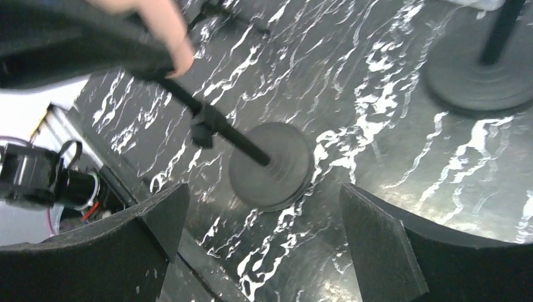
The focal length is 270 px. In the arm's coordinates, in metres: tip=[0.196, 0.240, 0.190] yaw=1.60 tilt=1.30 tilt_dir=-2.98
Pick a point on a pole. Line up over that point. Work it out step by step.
Pole: at (217, 123)
Going straight down, the gripper lands at: (333, 227)
Gap right in the picture ≈ -0.062 m
Gap up in the picture ≈ 0.074 m
Picture right, in the arm's axes = (cos(yaw), sin(yaw)) = (cos(1.60), sin(1.60)) = (-0.029, 1.000)
Picture up, in the arm's axes = (-sin(yaw), cos(yaw)) = (-1.000, -0.029)
Move = gap right × picture right + gap up × picture up = -0.062 × (-0.029, 1.000) + 0.074 × (-1.000, -0.029) = (-0.072, -0.064) m
Goal = tip + move = (0.196, 0.240) + (-0.072, -0.064) = (0.124, 0.176) m
Length of the move = √((-0.072)² + (-0.064)²) = 0.096 m
Lined up before the move (within 0.02 m)? 0.096 ≥ 0.02, so no
